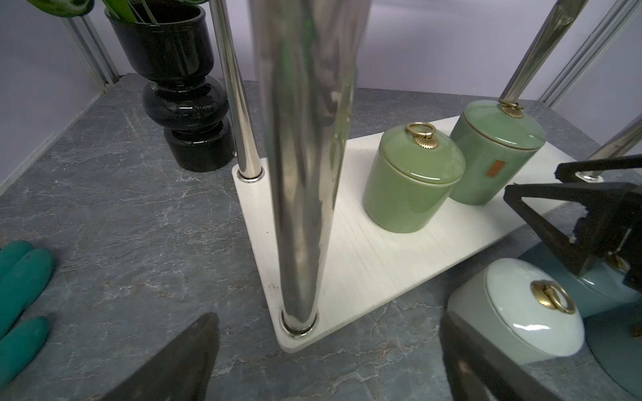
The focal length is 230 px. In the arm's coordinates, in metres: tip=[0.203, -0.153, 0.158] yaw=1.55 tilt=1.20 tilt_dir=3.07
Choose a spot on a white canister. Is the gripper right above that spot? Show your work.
White canister: at (520, 309)
Spot straight below the gripper: (302, 372)
Offset right in the image ≈ 0.161 m
Offset up in the image ≈ 0.028 m
Image right, in the arm's axes = (cos(yaw), sin(yaw)) = (cos(1.55), sin(1.55)) = (0.021, 1.000)
Image up, in the arm's axes = (-sin(yaw), cos(yaw)) = (-1.000, 0.021)
Move = offset right · image right + offset up · image up = 0.161 · (0.021, 1.000) + 0.028 · (-1.000, 0.021) = (-0.025, 0.162) m
New position = tip + move = (0.203, -0.153) + (-0.025, 0.162) = (0.178, 0.009) m
Length of the move = √((-0.025)² + 0.162²) = 0.164 m
Lined up (within 0.02 m)? 0.164 ≥ 0.02, so no
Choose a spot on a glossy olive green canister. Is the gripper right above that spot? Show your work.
Glossy olive green canister: at (415, 173)
Spot straight below the gripper: (302, 372)
Offset right in the image ≈ 0.075 m
Offset up in the image ≈ 0.106 m
Image right, in the arm's axes = (cos(yaw), sin(yaw)) = (cos(1.55), sin(1.55)) = (0.021, 1.000)
Image up, in the arm's axes = (-sin(yaw), cos(yaw)) = (-1.000, 0.021)
Move = offset right · image right + offset up · image up = 0.075 · (0.021, 1.000) + 0.106 · (-1.000, 0.021) = (-0.104, 0.077) m
New position = tip + move = (0.203, -0.153) + (-0.104, 0.077) = (0.099, -0.076) m
Length of the move = √((-0.104)² + 0.077²) = 0.129 m
Lined up (within 0.02 m)? 0.129 ≥ 0.02, so no
